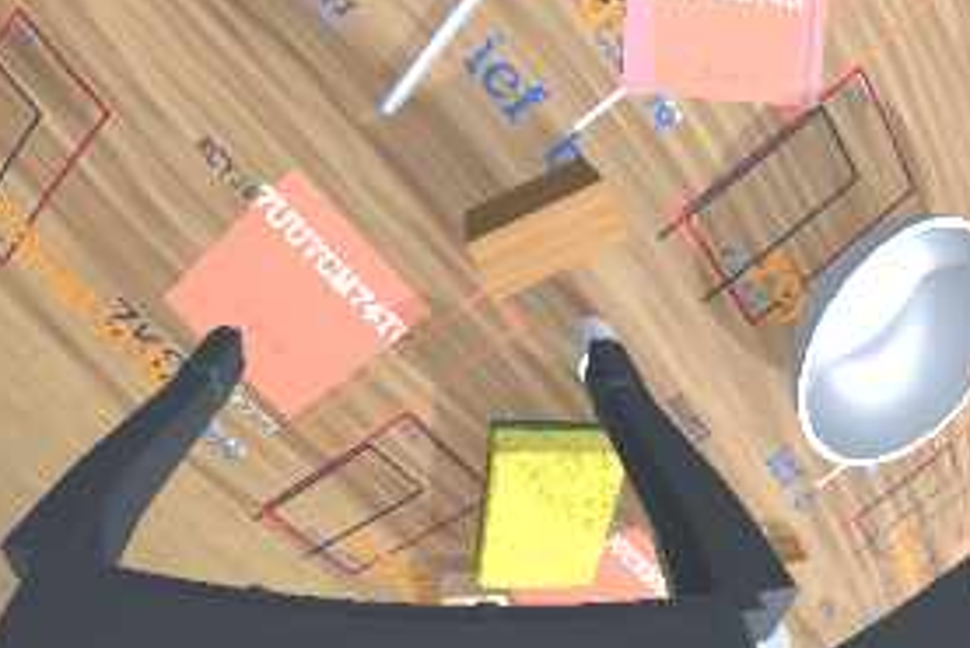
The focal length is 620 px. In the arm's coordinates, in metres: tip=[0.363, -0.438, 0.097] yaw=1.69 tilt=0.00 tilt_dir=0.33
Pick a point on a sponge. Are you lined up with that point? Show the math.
Sponge: pixel (544, 502)
Where the gripper would land: (423, 263)
Error right in the picture ≈ 0.056 m
Error up in the picture ≈ -0.102 m
Picture right, in the arm's axes = (cos(yaw), sin(yaw)) = (cos(1.69), sin(1.69)) = (-0.119, 0.993)
Picture up, in the arm's axes = (-sin(yaw), cos(yaw)) = (-0.993, -0.119)
Move = error right × picture right + error up × picture up = 0.056 × (-0.119, 0.993) + (-0.102) × (-0.993, -0.119) = (0.095, 0.068) m
Target = tip + move = (0.363, -0.438) + (0.095, 0.068) = (0.458, -0.370) m
Distance to move = √(0.095² + 0.068²) = 0.117 m
Lined up (within 0.02 m)? 0.117 ≥ 0.02, so no
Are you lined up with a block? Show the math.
Block: pixel (544, 229)
Where the gripper would land: (423, 263)
Error right in the picture ≈ 0.042 m
Error up in the picture ≈ 0.028 m
Picture right, in the arm's axes = (cos(yaw), sin(yaw)) = (cos(1.69), sin(1.69)) = (-0.119, 0.993)
Picture up, in the arm's axes = (-sin(yaw), cos(yaw)) = (-0.993, -0.119)
Move = error right × picture right + error up × picture up = 0.042 × (-0.119, 0.993) + 0.028 × (-0.993, -0.119) = (-0.033, 0.038) m
Target = tip + move = (0.363, -0.438) + (-0.033, 0.038) = (0.330, -0.400) m
Distance to move = √((-0.033)² + 0.038²) = 0.050 m
Lined up (within 0.02 m)? 0.050 ≥ 0.02, so no
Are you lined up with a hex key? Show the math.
Hex key: pixel (463, 1)
Where the gripper would land: (423, 263)
Error right in the picture ≈ 0.013 m
Error up in the picture ≈ 0.101 m
Picture right, in the arm's axes = (cos(yaw), sin(yaw)) = (cos(1.69), sin(1.69)) = (-0.119, 0.993)
Picture up, in the arm's axes = (-sin(yaw), cos(yaw)) = (-0.993, -0.119)
Move = error right × picture right + error up × picture up = 0.013 × (-0.119, 0.993) + 0.101 × (-0.993, -0.119) = (-0.102, 0.001) m
Target = tip + move = (0.363, -0.438) + (-0.102, 0.001) = (0.261, -0.437) m
Distance to move = √((-0.102)² + 0.001²) = 0.102 m
Lined up (within 0.02 m)? 0.102 ≥ 0.02, so no
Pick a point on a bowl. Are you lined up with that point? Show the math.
Bowl: pixel (898, 338)
Where the gripper would land: (423, 263)
Error right in the picture ≈ 0.235 m
Error up in the picture ≈ -0.030 m
Picture right, in the arm's axes = (cos(yaw), sin(yaw)) = (cos(1.69), sin(1.69)) = (-0.119, 0.993)
Picture up, in the arm's axes = (-sin(yaw), cos(yaw)) = (-0.993, -0.119)
Move = error right × picture right + error up × picture up = 0.235 × (-0.119, 0.993) + (-0.030) × (-0.993, -0.119) = (0.002, 0.237) m
Target = tip + move = (0.363, -0.438) + (0.002, 0.237) = (0.365, -0.201) m
Distance to move = √(0.002² + 0.237²) = 0.237 m
Lined up (within 0.02 m)? 0.237 ≥ 0.02, so no
